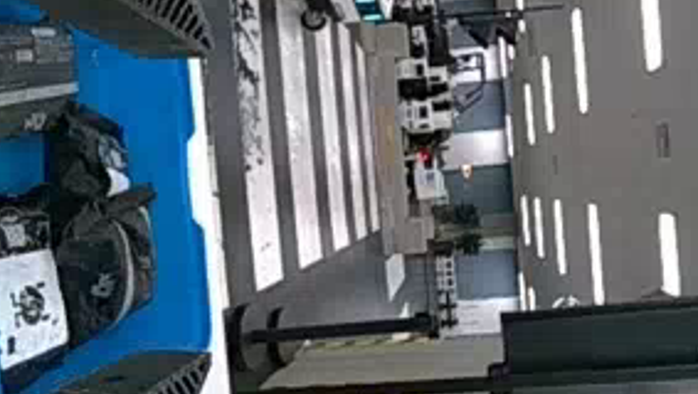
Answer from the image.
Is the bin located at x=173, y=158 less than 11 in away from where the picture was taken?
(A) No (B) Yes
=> (A)
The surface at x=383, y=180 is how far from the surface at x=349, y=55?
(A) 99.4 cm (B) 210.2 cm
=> (B)
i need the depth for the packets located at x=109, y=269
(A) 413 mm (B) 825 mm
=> (A)
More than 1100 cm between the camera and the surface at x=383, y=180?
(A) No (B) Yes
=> (A)
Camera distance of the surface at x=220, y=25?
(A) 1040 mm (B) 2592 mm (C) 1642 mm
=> (B)
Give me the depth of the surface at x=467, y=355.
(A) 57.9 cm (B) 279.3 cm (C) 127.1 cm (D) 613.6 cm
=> (B)
